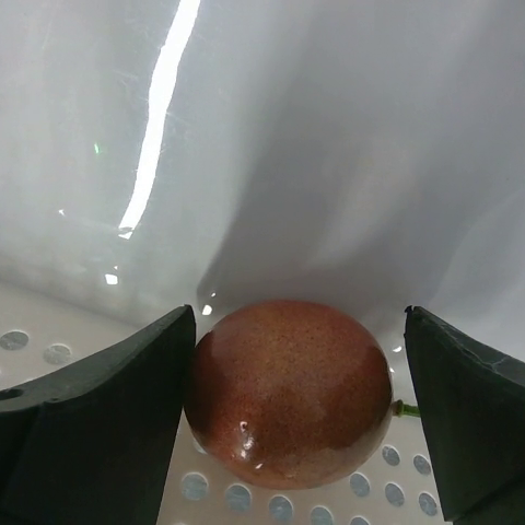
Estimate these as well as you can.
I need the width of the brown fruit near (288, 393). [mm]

about 60 millimeters

